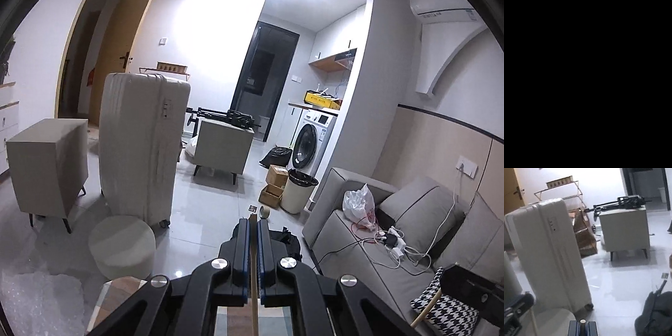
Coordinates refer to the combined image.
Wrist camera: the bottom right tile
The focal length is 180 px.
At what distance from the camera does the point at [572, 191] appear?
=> 2529 millimetres
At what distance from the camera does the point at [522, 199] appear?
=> 2451 millimetres
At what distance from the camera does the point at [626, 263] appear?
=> 1651 millimetres
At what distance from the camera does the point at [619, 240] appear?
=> 1647 millimetres
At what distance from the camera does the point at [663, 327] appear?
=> 757 millimetres
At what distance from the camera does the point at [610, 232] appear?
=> 1630 millimetres
